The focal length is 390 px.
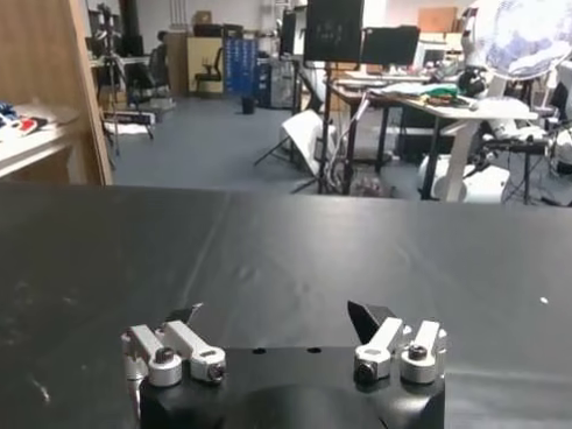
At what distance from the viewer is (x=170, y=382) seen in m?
0.14

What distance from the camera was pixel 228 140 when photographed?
166.55 inches

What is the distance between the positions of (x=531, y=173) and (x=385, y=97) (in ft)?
6.60

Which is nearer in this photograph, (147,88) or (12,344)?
(12,344)

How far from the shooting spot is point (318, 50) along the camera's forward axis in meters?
2.09

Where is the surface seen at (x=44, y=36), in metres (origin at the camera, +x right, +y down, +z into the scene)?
(-0.801, -0.590, 1.220)

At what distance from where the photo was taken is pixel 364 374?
0.14m

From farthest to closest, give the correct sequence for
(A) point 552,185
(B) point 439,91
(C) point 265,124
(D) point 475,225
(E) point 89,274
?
(C) point 265,124
(A) point 552,185
(B) point 439,91
(D) point 475,225
(E) point 89,274

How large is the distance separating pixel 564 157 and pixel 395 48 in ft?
8.71

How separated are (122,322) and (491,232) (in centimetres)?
46.4

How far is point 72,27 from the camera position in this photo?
0.90m

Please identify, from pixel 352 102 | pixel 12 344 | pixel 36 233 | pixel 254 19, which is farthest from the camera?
pixel 254 19

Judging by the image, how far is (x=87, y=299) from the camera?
356mm

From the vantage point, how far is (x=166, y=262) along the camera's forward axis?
421 millimetres

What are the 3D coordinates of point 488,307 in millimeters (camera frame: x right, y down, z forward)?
(194, 89, 379)

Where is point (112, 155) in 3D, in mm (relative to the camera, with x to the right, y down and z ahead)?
(-1669, -564, 3577)

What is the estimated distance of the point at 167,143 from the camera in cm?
405.2

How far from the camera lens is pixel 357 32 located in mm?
1975

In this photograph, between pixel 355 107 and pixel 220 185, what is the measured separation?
49.81 inches

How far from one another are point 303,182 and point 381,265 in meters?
2.66

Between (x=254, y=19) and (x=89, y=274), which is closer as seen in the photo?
(x=89, y=274)

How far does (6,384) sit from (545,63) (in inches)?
66.82

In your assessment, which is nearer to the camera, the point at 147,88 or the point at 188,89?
the point at 147,88
